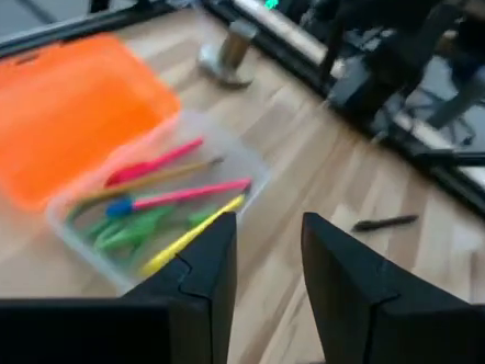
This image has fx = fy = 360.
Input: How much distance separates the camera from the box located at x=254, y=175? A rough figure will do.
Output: Around 43 cm.
